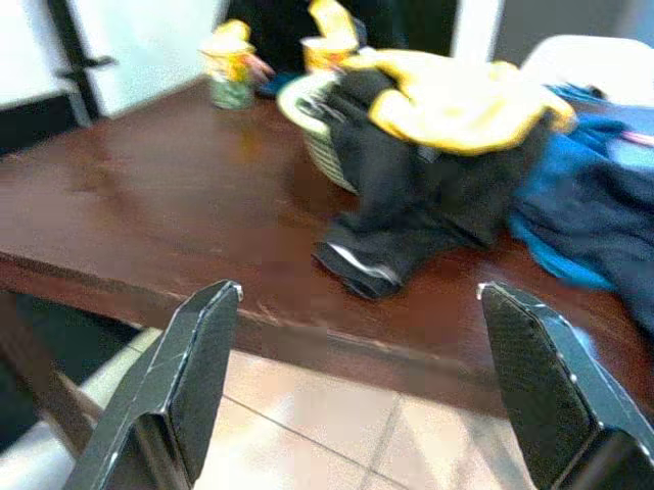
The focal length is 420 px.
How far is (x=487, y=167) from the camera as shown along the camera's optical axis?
0.34m

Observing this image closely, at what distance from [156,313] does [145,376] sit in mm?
302

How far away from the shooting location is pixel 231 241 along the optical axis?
398 mm

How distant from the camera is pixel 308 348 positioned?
0.31 meters

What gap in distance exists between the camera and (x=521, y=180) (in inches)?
14.11

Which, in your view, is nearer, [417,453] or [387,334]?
[387,334]

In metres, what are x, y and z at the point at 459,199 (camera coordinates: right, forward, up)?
(0.108, 0.348, 0.037)

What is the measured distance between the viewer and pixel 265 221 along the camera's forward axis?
1.395 feet

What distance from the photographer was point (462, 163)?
1.130 feet

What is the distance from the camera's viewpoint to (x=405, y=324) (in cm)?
30.1

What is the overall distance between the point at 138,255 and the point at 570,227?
37.7 cm

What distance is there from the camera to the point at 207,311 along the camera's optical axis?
88mm

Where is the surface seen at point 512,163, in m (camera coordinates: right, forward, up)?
(0.153, 0.349, 0.067)

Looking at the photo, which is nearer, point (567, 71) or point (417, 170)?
point (417, 170)

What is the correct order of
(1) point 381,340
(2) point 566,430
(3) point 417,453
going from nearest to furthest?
(2) point 566,430, (1) point 381,340, (3) point 417,453

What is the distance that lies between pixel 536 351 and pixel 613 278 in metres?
0.30

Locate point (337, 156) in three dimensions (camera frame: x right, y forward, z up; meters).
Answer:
(0.007, 0.384, 0.080)

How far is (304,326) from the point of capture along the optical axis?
30.3 centimetres

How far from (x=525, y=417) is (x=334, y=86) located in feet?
1.29

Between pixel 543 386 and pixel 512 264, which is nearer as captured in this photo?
pixel 543 386

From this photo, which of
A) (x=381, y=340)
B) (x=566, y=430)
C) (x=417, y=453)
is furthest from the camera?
(x=417, y=453)

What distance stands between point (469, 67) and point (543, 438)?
0.38 m

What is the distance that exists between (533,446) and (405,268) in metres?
0.25
